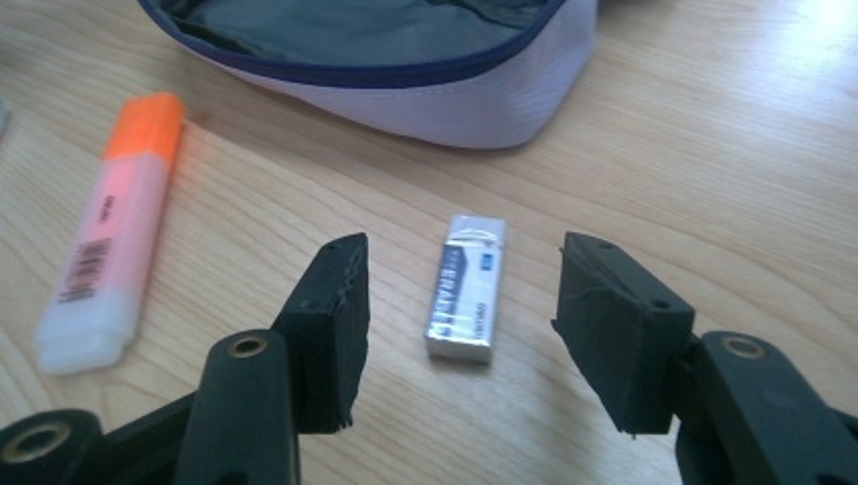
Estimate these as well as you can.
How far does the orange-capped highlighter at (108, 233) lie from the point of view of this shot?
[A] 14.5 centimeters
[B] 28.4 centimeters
[A] 14.5 centimeters
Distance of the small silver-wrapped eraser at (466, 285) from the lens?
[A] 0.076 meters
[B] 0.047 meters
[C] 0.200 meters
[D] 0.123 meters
[D] 0.123 meters
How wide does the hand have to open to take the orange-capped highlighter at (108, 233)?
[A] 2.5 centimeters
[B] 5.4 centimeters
[A] 2.5 centimeters
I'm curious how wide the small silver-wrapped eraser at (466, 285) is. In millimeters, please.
17 millimeters.
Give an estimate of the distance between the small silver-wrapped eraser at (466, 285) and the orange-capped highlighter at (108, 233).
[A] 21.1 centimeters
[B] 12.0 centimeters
[B] 12.0 centimeters
